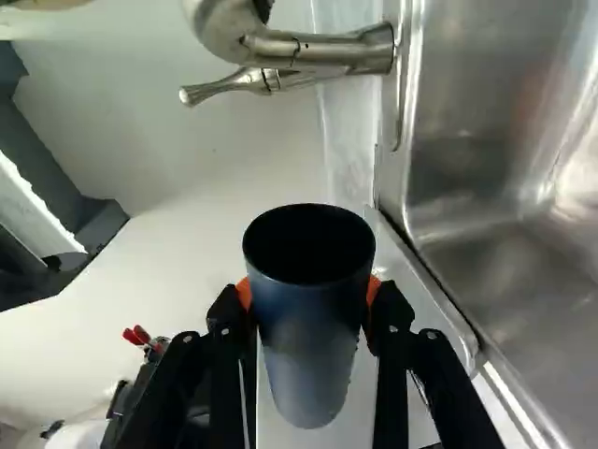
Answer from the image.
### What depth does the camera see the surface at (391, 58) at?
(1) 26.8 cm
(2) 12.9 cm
(1)

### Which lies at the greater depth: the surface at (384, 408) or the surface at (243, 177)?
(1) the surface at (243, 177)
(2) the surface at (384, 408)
(1)

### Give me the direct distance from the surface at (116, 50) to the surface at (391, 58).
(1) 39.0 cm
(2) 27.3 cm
(1)

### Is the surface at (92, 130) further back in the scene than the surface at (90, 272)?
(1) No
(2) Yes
(1)

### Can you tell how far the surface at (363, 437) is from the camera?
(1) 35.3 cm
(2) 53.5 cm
(1)

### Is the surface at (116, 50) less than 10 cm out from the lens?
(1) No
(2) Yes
(1)

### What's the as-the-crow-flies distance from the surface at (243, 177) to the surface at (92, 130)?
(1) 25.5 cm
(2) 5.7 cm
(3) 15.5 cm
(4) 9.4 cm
(1)

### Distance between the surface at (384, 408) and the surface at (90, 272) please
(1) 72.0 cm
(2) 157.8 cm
(1)

